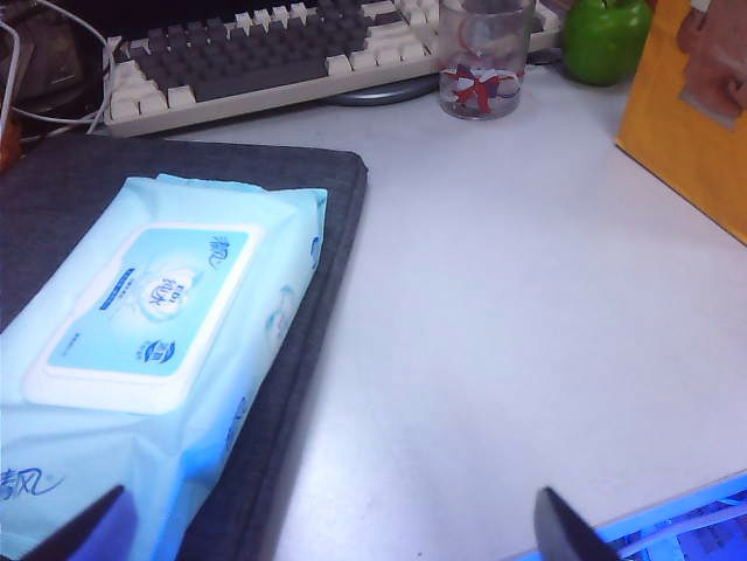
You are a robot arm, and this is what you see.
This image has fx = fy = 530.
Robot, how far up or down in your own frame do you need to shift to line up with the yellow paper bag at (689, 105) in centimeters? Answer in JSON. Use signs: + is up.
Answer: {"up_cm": 1.1}
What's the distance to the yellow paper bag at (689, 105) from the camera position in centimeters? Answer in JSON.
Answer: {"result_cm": 35.2}
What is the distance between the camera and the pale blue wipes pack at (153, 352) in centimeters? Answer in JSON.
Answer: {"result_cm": 21.9}
